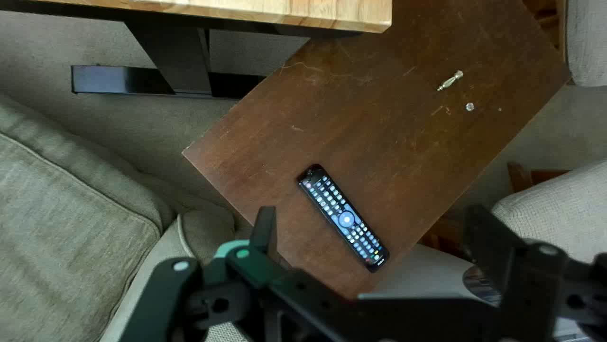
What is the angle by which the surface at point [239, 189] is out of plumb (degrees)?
90

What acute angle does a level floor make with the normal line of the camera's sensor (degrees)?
78

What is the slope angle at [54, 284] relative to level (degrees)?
4

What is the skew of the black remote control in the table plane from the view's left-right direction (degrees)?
50

